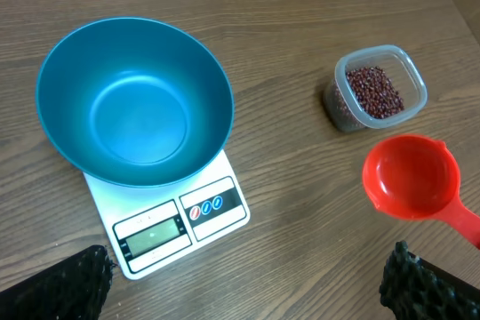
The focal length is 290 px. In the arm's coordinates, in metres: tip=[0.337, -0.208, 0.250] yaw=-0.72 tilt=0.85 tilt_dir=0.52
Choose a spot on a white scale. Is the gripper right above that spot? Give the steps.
White scale: at (165, 220)
Where the gripper would land: (170, 260)
Error right in the image ≈ -0.010 m
Error up in the image ≈ 0.042 m
Image right, in the arm's axes = (cos(yaw), sin(yaw)) = (cos(-0.72), sin(-0.72)) = (0.752, -0.659)
Image up, in the arm's axes = (-sin(yaw), cos(yaw)) = (0.659, 0.752)
Move = error right * image right + error up * image up = -0.010 * (0.752, -0.659) + 0.042 * (0.659, 0.752) = (0.020, 0.038) m
New position = tip + move = (0.337, -0.208) + (0.020, 0.038) = (0.357, -0.170) m
Length of the move = sqrt(0.020^2 + 0.038^2) = 0.043 m
Lined up (within 0.02 m)? 0.043 >= 0.02, so no
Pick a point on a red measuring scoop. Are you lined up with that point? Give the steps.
Red measuring scoop: at (410, 172)
Where the gripper would land: (170, 260)
Error right in the image ≈ 0.153 m
Error up in the image ≈ 0.067 m
Image right, in the arm's axes = (cos(yaw), sin(yaw)) = (cos(-0.72), sin(-0.72)) = (0.752, -0.659)
Image up, in the arm's axes = (-sin(yaw), cos(yaw)) = (0.659, 0.752)
Move = error right * image right + error up * image up = 0.153 * (0.752, -0.659) + 0.067 * (0.659, 0.752) = (0.159, -0.050) m
New position = tip + move = (0.337, -0.208) + (0.159, -0.050) = (0.496, -0.258) m
Length of the move = sqrt(0.159^2 + (-0.050)^2) = 0.167 m
Lined up (within 0.02 m)? 0.167 >= 0.02, so no
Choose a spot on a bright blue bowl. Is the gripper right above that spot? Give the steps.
Bright blue bowl: at (136, 99)
Where the gripper would land: (170, 260)
Error right in the image ≈ -0.058 m
Error up in the image ≈ 0.170 m
Image right, in the arm's axes = (cos(yaw), sin(yaw)) = (cos(-0.72), sin(-0.72)) = (0.752, -0.659)
Image up, in the arm's axes = (-sin(yaw), cos(yaw)) = (0.659, 0.752)
Move = error right * image right + error up * image up = -0.058 * (0.752, -0.659) + 0.170 * (0.659, 0.752) = (0.068, 0.166) m
New position = tip + move = (0.337, -0.208) + (0.068, 0.166) = (0.405, -0.042) m
Length of the move = sqrt(0.068^2 + 0.166^2) = 0.179 m
Lined up (within 0.02 m)? 0.179 >= 0.02, so no
